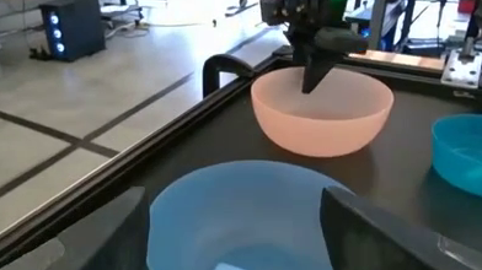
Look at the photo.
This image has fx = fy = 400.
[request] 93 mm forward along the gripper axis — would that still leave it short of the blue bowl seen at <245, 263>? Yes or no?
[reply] Yes
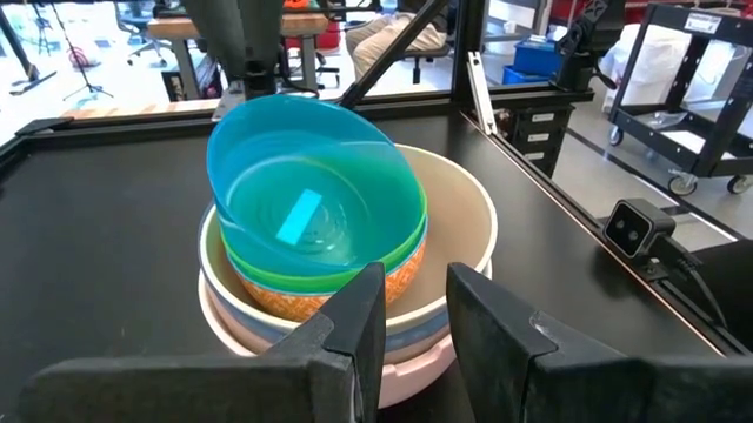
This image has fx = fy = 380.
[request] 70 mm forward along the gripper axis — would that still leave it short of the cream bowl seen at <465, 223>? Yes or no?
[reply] Yes
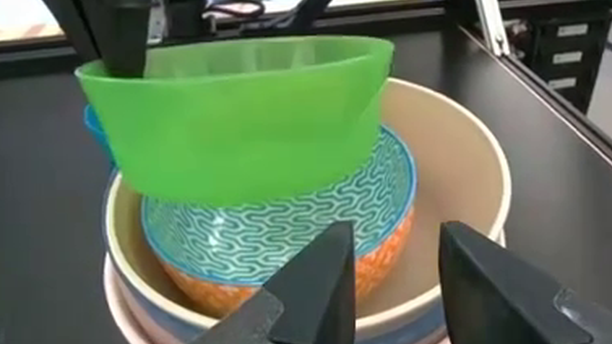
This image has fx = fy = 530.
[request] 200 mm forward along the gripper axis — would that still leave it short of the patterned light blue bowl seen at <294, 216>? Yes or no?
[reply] No
